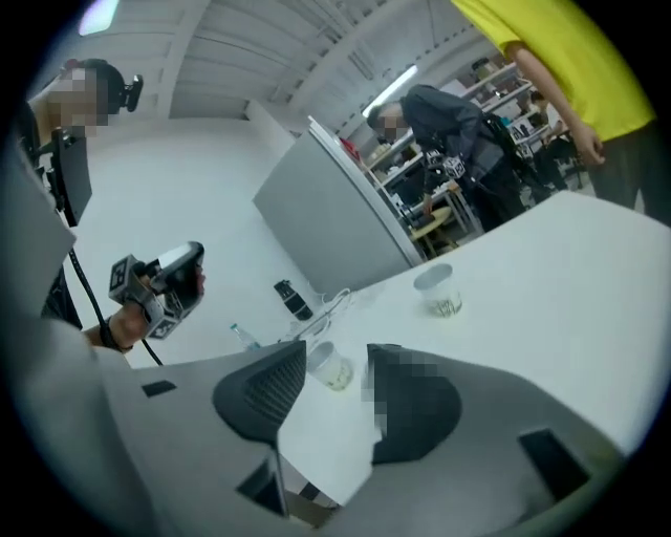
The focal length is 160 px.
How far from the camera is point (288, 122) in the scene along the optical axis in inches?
50.55

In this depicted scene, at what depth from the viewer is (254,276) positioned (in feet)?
2.553

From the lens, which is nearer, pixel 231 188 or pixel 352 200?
pixel 352 200

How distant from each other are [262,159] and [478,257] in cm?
158.7

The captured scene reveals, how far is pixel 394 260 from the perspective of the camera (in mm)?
660

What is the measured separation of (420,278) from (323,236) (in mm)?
533

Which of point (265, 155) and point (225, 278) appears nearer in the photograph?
point (225, 278)

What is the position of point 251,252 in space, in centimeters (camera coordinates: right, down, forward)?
(-47.3, -8.1, 81.6)

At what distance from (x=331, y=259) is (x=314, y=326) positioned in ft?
1.095

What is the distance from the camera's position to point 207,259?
0.649m

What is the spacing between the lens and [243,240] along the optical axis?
2.665 feet

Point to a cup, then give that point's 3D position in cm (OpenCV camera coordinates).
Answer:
[331,367], at (-0.8, 18.5, 26.2)

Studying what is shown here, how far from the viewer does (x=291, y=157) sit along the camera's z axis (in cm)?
63.8

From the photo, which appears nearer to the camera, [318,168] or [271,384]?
[271,384]

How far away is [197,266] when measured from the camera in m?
0.239

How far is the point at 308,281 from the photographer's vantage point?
90.6 centimetres

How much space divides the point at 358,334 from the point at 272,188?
783 mm

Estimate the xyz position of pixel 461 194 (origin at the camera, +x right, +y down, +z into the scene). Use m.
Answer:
(1.458, -0.841, 1.463)
